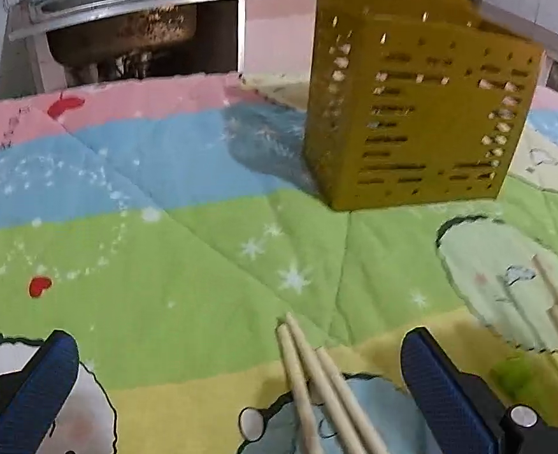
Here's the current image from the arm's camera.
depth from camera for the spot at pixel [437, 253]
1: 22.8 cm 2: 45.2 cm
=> 1
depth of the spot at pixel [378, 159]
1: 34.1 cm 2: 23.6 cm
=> 2
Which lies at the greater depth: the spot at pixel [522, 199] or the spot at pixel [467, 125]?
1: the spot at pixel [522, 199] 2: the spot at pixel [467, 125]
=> 1
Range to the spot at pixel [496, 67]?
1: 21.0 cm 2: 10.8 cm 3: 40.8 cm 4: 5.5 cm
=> 1
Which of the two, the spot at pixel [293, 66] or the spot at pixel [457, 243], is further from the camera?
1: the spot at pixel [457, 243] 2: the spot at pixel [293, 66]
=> 2
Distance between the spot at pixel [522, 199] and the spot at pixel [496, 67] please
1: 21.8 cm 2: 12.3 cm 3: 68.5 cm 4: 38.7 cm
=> 2
